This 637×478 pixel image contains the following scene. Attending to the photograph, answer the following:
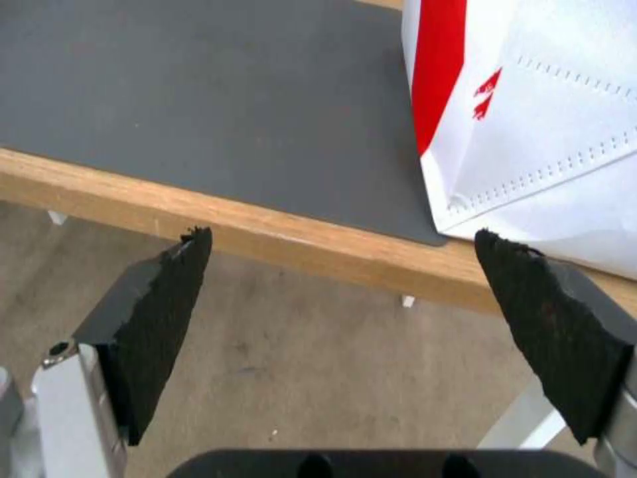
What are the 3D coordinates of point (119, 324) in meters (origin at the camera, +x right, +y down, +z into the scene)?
(-0.045, 0.014, 0.073)

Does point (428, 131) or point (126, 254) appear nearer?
point (428, 131)

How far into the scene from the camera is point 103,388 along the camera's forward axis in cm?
6.9

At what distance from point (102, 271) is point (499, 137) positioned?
1.26 metres

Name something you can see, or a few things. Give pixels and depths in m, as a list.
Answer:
- bag [531, 119]: 0.190 m

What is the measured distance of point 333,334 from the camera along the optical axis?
1122 millimetres

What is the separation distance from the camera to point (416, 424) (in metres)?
1.00

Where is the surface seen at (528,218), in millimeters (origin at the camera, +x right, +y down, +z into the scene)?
(146, -12, 223)

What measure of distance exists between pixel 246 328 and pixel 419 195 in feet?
2.98

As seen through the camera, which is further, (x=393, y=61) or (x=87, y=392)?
(x=393, y=61)

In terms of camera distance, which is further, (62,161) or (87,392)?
(62,161)

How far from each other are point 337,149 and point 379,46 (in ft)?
0.67

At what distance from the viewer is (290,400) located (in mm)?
973

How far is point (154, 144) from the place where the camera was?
0.26 metres

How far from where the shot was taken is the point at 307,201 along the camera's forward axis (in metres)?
0.25

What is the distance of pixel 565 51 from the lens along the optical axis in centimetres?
17.0

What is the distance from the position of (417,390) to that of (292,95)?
945 mm

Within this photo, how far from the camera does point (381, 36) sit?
453 mm
